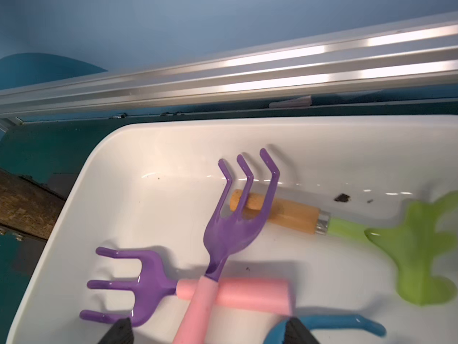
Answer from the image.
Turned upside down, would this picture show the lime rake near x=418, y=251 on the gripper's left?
yes
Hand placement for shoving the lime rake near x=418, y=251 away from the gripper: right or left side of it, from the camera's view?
left
